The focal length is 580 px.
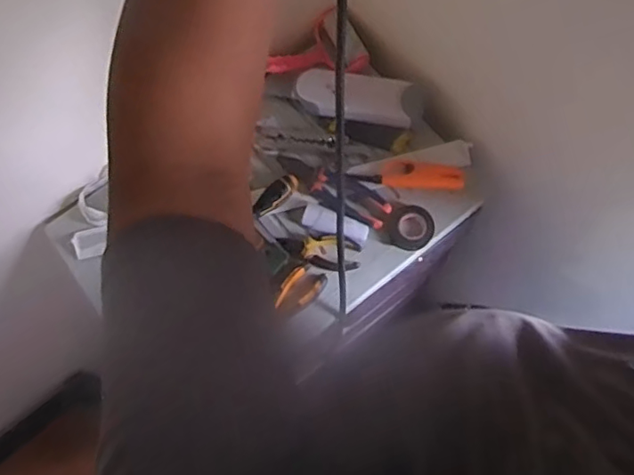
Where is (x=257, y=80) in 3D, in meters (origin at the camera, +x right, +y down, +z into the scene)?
(-0.036, -0.096, 0.352)

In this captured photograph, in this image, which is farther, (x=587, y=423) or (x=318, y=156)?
(x=318, y=156)

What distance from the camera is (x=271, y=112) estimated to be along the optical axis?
0.960 metres

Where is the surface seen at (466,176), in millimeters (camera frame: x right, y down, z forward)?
(232, -95, 901)

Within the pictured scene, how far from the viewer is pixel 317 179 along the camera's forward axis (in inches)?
34.88

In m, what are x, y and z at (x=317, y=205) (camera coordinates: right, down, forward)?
(0.001, -0.049, 0.893)

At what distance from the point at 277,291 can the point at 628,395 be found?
0.583 metres

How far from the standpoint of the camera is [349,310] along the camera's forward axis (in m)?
0.836

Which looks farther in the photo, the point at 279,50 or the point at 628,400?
the point at 279,50

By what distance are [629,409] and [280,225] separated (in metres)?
0.642

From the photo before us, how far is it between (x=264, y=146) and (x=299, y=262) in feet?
0.682

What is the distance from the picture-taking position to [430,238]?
34.83 inches

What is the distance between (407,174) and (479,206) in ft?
0.406

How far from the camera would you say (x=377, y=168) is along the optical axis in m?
0.924

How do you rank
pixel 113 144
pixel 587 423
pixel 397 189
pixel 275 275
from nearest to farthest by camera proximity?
pixel 587 423
pixel 113 144
pixel 275 275
pixel 397 189

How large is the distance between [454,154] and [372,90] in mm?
163

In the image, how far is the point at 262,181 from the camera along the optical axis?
933 mm

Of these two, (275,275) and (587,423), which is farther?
(275,275)

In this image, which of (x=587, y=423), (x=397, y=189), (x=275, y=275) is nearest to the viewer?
(x=587, y=423)

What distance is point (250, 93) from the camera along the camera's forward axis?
0.350 m

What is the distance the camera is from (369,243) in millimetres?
880

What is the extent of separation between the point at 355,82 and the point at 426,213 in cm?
23.1

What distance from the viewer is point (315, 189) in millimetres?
883
